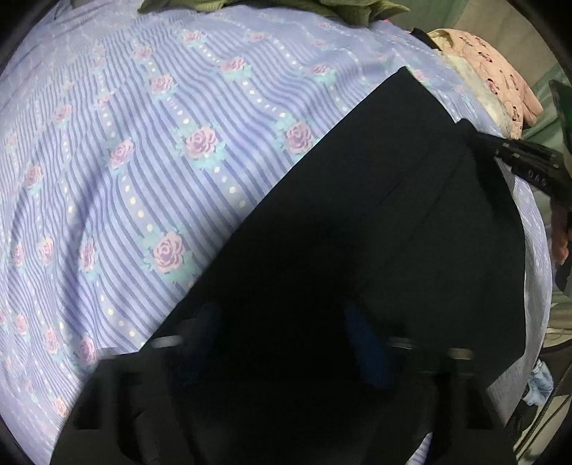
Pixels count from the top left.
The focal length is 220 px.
Q1. depth of the spot at pixel (265, 379)
Use a full sentence.
A1. The camera sees the spot at pixel (265, 379) at a depth of 10.2 cm.

Q2. depth of the spot at pixel (205, 145)
Use a full sentence.
A2. The camera sees the spot at pixel (205, 145) at a depth of 11.4 cm.

Q3. depth of the spot at pixel (211, 282)
Use a full sentence.
A3. The camera sees the spot at pixel (211, 282) at a depth of 10.3 cm.

Q4. depth of the spot at pixel (272, 257)
Use a full sentence.
A4. The camera sees the spot at pixel (272, 257) at a depth of 10.8 cm.

Q5. depth of the spot at pixel (286, 207)
Use a full sentence.
A5. The camera sees the spot at pixel (286, 207) at a depth of 11.2 cm.

Q6. depth of the spot at pixel (404, 191)
Use a full sentence.
A6. The camera sees the spot at pixel (404, 191) at a depth of 12.3 cm.

Q7. From the camera, how far is the spot at pixel (163, 323)? Use a full sentence.
A7. The depth at the spot at pixel (163, 323) is 9.8 cm.

Q8. How much distance lies between the spot at pixel (211, 282) and the spot at pixel (272, 257), point to point? Use a full sentence.
A8. A string stretched from the spot at pixel (211, 282) to the spot at pixel (272, 257) would measure 3.3 cm.

